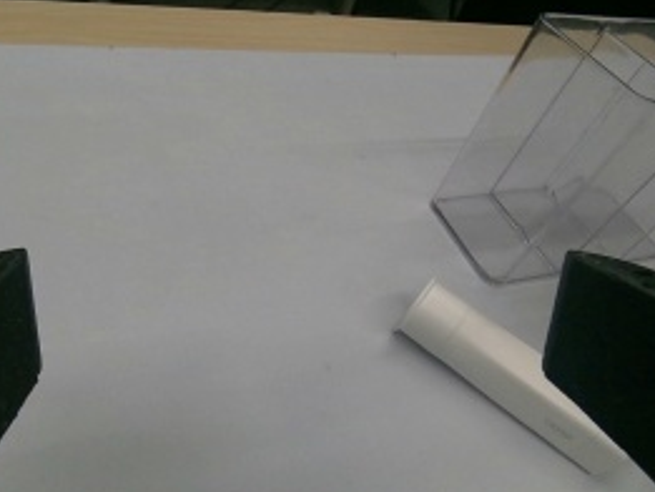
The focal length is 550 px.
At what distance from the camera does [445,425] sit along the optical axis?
0.206m

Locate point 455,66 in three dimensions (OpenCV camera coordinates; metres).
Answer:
(0.092, -0.131, 0.419)

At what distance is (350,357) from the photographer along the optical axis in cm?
21.3

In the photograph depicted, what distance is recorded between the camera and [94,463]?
6.12 inches

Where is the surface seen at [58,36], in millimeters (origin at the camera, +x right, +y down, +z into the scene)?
(-175, -137, 340)

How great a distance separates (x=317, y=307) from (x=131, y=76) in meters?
0.177

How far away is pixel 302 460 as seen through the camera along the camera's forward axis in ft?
0.586

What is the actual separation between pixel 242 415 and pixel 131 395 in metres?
0.038

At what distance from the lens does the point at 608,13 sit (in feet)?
4.059

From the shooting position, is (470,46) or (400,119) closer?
(400,119)

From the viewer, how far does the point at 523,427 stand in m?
0.216

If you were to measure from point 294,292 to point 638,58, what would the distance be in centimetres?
19.3

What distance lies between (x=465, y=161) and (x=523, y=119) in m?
0.038

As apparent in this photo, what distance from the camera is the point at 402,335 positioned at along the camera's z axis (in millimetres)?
230

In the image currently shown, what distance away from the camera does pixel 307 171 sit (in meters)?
0.285

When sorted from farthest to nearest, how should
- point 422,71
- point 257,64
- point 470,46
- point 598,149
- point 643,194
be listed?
1. point 470,46
2. point 422,71
3. point 257,64
4. point 643,194
5. point 598,149

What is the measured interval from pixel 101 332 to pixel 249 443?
6.6 centimetres

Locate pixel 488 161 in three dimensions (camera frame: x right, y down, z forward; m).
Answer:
(0.071, -0.038, 0.258)

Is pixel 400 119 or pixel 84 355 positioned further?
pixel 400 119

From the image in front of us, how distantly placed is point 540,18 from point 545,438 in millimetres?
160

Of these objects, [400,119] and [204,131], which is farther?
[400,119]

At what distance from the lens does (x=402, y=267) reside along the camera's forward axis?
25.7 centimetres

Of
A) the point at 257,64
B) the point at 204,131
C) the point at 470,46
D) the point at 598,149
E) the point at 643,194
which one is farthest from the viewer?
the point at 470,46
